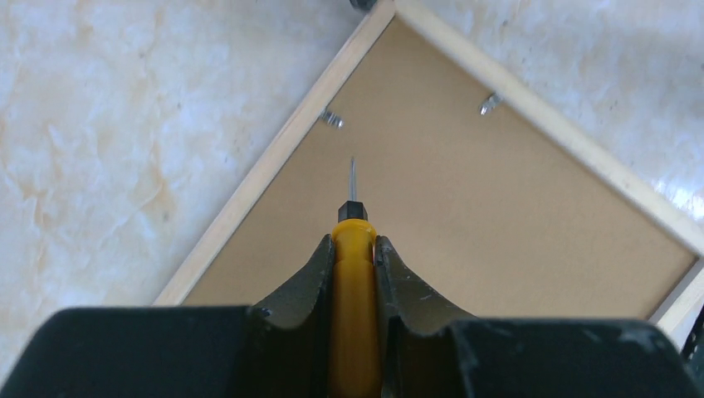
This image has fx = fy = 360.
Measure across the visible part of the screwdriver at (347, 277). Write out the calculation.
Real size: about 1.3 cm
Opposite edges: (333, 277), (374, 277)
Size in pixels = 374 - 333 = 41 px
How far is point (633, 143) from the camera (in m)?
0.287
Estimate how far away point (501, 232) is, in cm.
27.8
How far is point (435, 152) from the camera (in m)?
0.272
